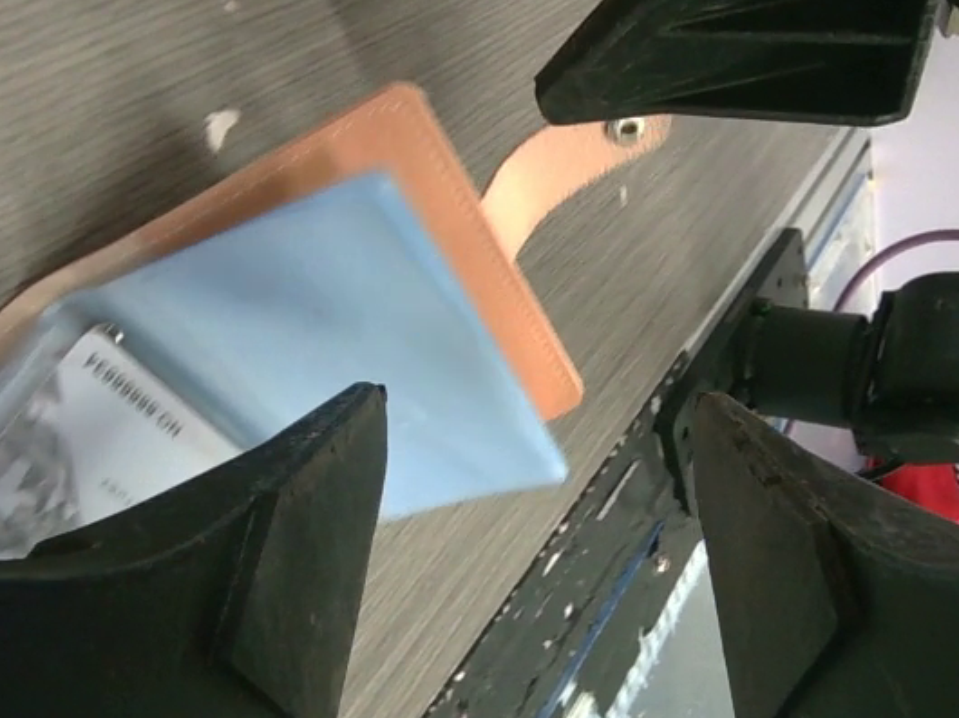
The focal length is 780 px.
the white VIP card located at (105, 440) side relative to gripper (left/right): left
